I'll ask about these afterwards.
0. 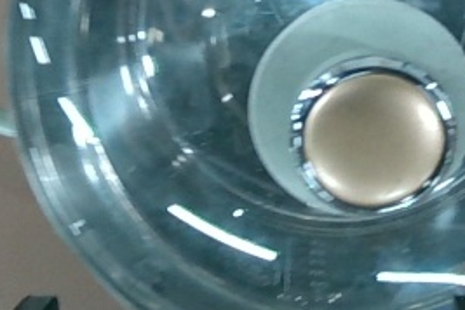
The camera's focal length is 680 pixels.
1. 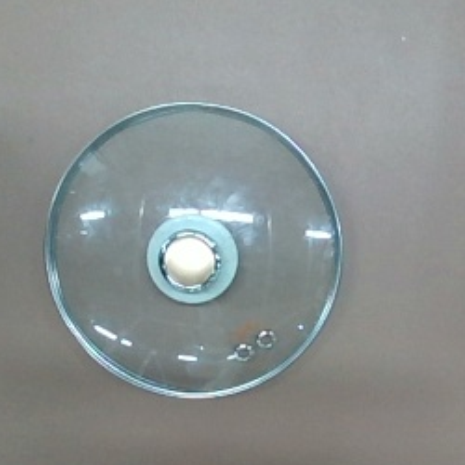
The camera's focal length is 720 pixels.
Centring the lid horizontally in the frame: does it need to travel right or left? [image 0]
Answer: left
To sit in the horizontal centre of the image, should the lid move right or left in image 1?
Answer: right
